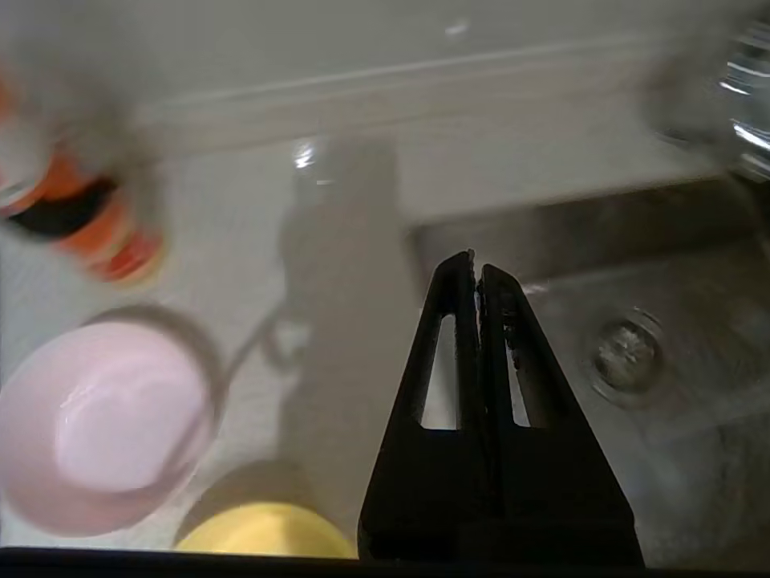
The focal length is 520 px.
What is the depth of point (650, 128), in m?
0.43
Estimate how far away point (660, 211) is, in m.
0.45
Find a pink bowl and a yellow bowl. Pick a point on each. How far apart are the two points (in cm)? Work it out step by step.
Pink bowl: at (99, 425), depth ≈ 32.5 cm
Yellow bowl: at (267, 534), depth ≈ 30.9 cm
Gap in the image plane ≈ 12.6 cm
Depth gap = 32.5 - 30.9 = 1.6 cm
Straight-line distance = sqrt(gap in the image plane^2 + depth gap^2) = sqrt(12.6^2 + 1.6^2) = 12.7 cm
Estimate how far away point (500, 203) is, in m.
0.40
